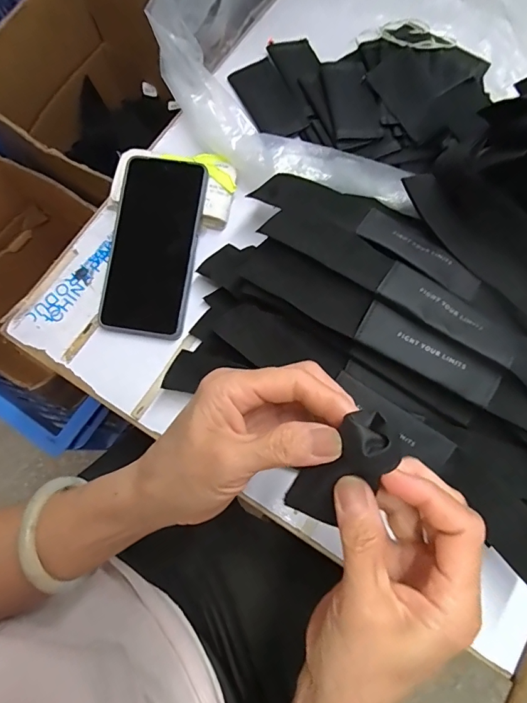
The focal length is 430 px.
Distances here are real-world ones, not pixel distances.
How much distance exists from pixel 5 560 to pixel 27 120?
38.98 inches

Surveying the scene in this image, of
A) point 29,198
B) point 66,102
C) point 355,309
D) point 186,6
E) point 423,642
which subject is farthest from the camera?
point 66,102

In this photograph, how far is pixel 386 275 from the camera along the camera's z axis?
0.316 meters

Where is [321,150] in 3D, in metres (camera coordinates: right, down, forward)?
(0.055, -0.191, 0.407)

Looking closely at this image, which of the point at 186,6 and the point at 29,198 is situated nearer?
the point at 186,6

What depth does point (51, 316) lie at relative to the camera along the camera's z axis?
408 mm

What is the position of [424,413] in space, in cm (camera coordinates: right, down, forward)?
(12.5, 4.8, 33.3)

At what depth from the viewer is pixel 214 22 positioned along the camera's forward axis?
435mm

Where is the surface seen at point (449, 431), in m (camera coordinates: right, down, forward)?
(0.143, 0.062, 0.330)

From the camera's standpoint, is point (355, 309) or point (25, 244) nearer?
point (355, 309)

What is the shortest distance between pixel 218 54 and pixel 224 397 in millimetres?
440

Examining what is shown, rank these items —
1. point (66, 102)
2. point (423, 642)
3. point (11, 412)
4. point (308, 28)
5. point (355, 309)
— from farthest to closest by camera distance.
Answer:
point (66, 102) → point (11, 412) → point (308, 28) → point (355, 309) → point (423, 642)

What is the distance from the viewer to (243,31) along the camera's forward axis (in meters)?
0.499

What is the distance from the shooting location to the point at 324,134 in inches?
17.22

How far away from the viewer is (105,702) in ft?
0.849

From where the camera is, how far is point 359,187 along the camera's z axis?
385 mm

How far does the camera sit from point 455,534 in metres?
0.191

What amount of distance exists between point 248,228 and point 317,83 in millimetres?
175

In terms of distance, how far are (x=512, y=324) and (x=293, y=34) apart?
413 mm

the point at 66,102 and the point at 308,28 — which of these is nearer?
the point at 308,28

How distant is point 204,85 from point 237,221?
0.453ft

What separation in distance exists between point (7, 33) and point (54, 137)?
0.790 ft

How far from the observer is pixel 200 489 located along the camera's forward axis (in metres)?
0.209
